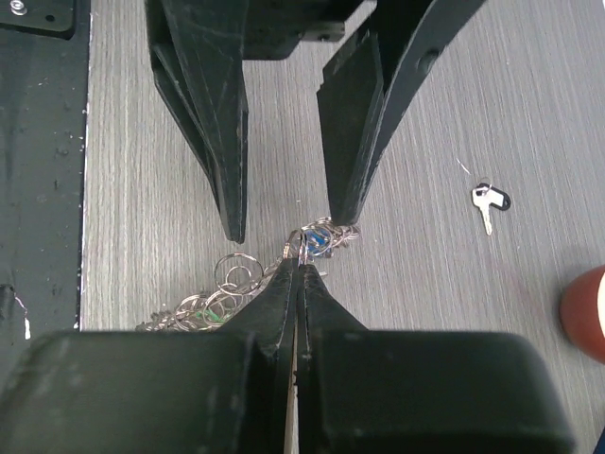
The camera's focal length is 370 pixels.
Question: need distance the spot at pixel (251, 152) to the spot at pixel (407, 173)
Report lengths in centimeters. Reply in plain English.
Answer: Between the spot at pixel (251, 152) and the spot at pixel (407, 173), the distance is 16.3 centimetres.

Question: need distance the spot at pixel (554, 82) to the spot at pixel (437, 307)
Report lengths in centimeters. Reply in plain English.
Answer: Between the spot at pixel (554, 82) and the spot at pixel (437, 307), the distance is 36.3 centimetres.

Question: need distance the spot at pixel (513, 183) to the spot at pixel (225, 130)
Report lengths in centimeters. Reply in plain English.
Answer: Between the spot at pixel (513, 183) and the spot at pixel (225, 130), the distance is 41.3 centimetres.

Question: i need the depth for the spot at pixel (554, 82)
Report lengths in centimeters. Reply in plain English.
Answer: The camera depth at the spot at pixel (554, 82) is 49.1 centimetres.

